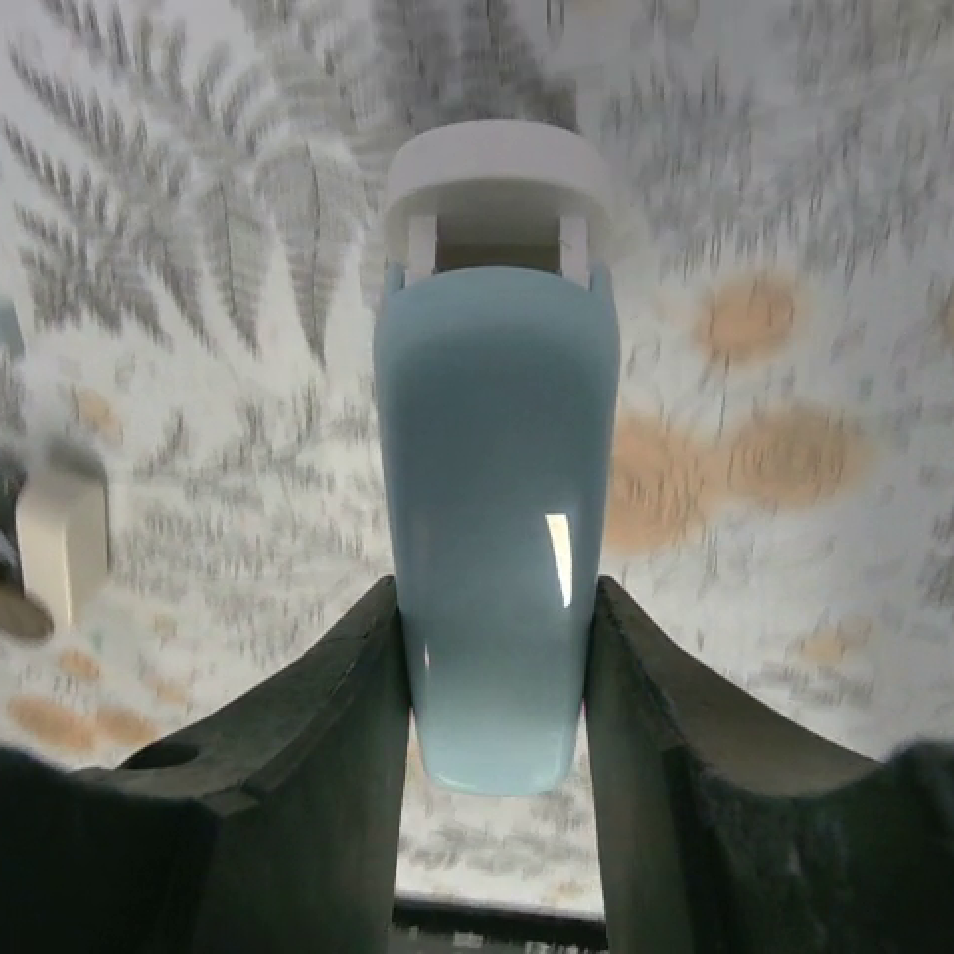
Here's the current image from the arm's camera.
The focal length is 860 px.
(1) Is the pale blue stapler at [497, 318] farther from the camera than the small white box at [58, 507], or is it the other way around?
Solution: The small white box
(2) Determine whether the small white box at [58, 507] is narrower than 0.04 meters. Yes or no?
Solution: Yes
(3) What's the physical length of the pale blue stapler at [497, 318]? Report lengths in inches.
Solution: 4.0 inches
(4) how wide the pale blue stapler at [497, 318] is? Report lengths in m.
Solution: 0.028 meters
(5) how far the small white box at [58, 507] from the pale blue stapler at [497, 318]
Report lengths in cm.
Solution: 20.3 centimeters
